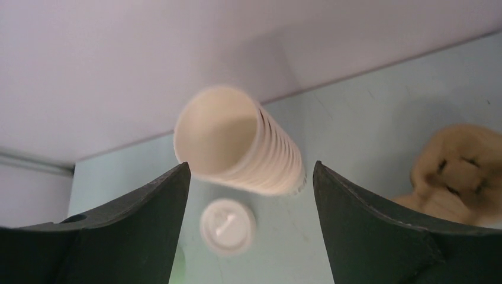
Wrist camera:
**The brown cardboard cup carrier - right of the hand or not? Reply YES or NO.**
YES

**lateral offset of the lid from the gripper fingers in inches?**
left by 1.6 inches

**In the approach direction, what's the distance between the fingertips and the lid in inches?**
3.1 inches

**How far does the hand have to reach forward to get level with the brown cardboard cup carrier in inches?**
3.9 inches

